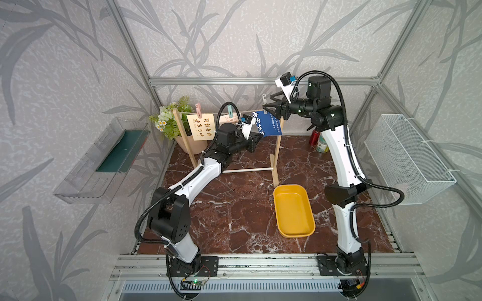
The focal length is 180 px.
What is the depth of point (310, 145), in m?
1.19
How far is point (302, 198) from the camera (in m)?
0.94
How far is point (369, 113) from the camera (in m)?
1.08
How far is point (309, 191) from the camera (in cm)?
97.4
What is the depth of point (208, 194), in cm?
95.8
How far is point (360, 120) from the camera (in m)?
1.14
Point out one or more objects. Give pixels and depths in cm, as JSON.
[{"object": "yellow plastic tray", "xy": [293, 198], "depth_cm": 94.5}]
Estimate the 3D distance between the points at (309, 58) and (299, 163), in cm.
55.5
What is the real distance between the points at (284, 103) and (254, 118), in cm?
14.2
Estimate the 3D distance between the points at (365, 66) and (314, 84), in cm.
57.9
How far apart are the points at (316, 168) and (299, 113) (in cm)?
52.9
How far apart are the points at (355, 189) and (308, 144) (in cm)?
68.4
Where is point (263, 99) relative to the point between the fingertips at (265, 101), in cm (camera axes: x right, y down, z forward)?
-0.6, -0.9, -0.3
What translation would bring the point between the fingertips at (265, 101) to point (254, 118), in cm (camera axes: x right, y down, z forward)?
-4.0, 5.9, 2.6
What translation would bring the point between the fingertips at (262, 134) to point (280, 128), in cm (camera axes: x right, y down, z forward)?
7.1, -2.2, -3.6
